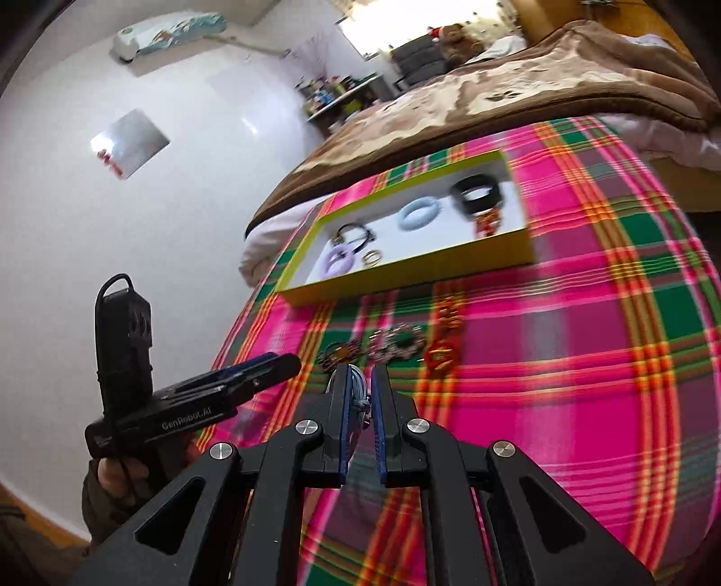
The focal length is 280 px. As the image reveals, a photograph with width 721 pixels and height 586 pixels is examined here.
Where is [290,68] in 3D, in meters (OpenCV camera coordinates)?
(-0.683, -2.353, 1.986)

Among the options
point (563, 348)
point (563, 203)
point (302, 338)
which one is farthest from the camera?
point (302, 338)

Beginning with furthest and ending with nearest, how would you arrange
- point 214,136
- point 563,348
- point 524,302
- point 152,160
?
1. point 214,136
2. point 152,160
3. point 524,302
4. point 563,348

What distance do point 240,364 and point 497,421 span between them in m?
0.212

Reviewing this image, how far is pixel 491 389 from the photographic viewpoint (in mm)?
146

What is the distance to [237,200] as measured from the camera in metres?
1.581

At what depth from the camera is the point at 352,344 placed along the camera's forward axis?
0.789 ft

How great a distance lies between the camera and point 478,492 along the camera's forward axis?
0.058 meters

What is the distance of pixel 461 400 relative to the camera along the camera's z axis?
0.154 metres

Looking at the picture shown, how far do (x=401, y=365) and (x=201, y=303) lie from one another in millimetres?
1447

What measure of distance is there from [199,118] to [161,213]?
2.543 ft

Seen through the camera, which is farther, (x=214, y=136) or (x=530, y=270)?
(x=214, y=136)

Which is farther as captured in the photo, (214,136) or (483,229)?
(214,136)

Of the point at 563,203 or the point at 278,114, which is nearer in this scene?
the point at 563,203

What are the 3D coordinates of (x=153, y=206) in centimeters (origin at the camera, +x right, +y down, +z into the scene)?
(-110.7, -52.3, 113.5)

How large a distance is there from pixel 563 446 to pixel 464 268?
149 mm

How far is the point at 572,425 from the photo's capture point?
0.102m

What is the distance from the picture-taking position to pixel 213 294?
4.614 feet

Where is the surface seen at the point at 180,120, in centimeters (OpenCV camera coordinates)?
(-114.3, -117.4, 122.1)

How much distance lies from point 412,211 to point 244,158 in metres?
1.811

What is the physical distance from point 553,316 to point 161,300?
151.9 centimetres

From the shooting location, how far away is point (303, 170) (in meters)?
0.937

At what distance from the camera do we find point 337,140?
1.110m
